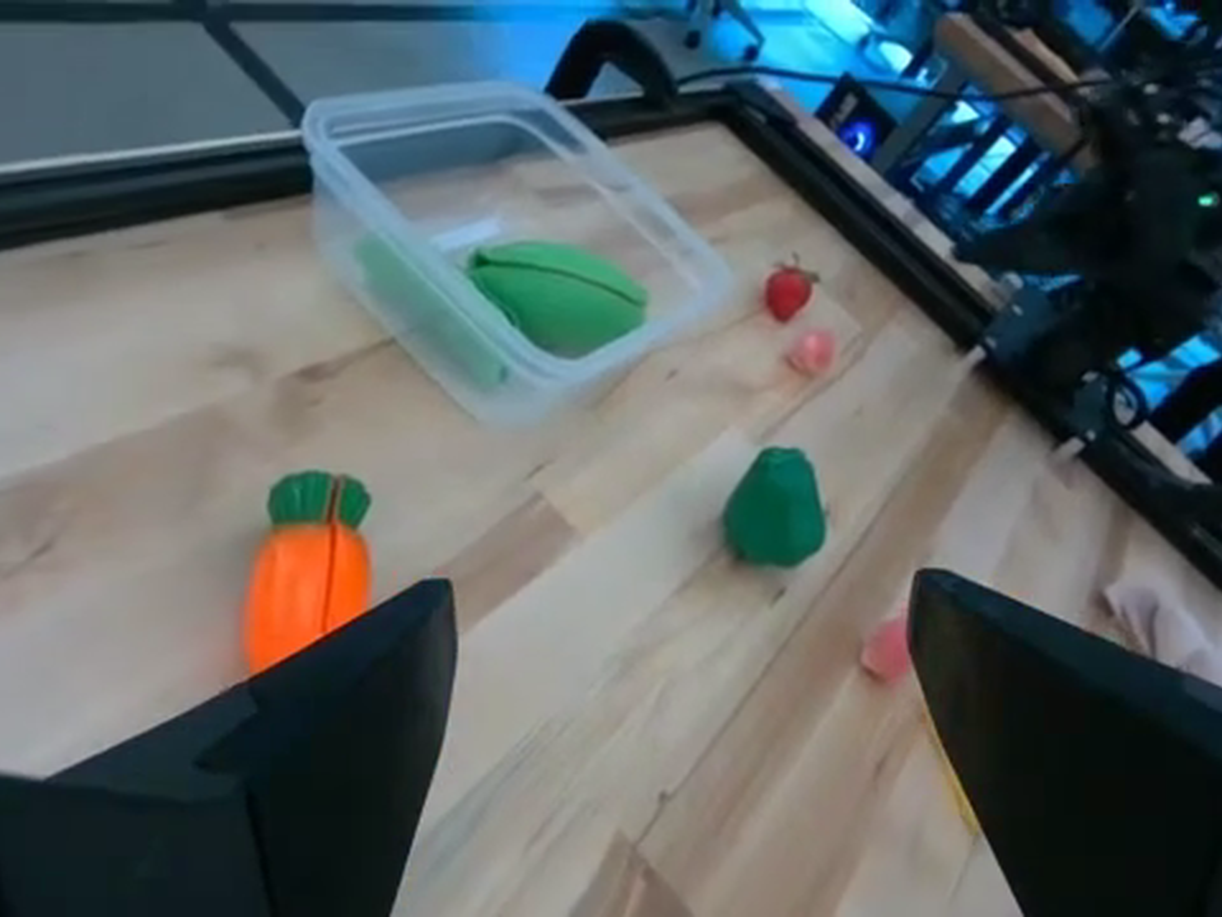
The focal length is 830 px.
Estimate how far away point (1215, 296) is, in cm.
57.0
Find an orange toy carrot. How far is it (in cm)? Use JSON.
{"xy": [309, 582], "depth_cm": 25.7}
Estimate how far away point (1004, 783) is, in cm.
8.5
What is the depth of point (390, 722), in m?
0.082
